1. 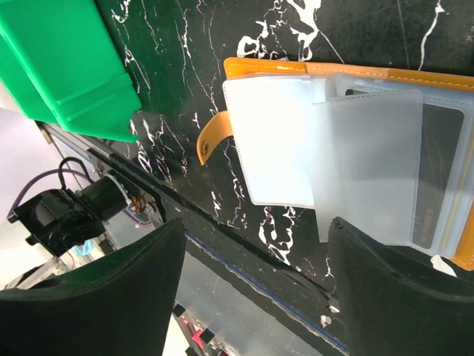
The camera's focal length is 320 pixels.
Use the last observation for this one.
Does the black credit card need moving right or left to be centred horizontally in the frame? Left.
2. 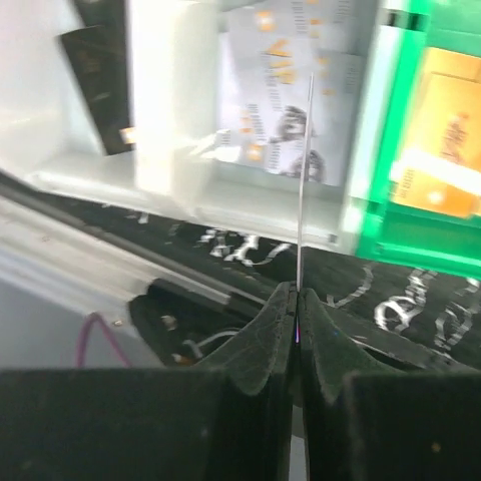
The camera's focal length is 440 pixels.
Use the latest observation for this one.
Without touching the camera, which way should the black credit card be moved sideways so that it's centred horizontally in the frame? Right.
